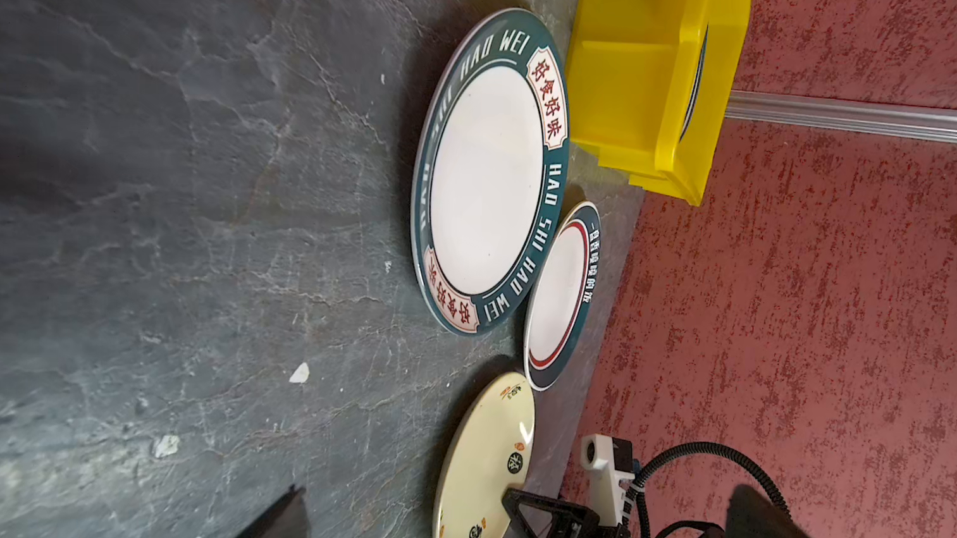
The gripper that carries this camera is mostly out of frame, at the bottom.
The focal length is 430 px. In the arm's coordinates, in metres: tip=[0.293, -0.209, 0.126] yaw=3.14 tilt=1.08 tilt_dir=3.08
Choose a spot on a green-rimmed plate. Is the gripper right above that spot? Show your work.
Green-rimmed plate: pixel (486, 174)
Where the gripper would land: (199, 346)
Offset right in the picture ~ 0.170 m
Offset up in the picture ~ 0.007 m
Picture right, in the arm's axes = (cos(yaw), sin(yaw)) = (cos(3.14), sin(3.14)) = (-1.000, 0.002)
Picture up, in the arm's axes = (-sin(yaw), cos(yaw)) = (-0.002, -1.000)
Move = offset right * picture right + offset up * picture up = 0.170 * (-1.000, 0.002) + 0.007 * (-0.002, -1.000) = (-0.170, -0.007) m
Target = tip + move = (0.293, -0.209) + (-0.170, -0.007) = (0.123, -0.216) m
Distance to move = sqrt((-0.170)**2 + (-0.007)**2) = 0.170 m
Lined up (within 0.02 m)? 0.170 >= 0.02, so no
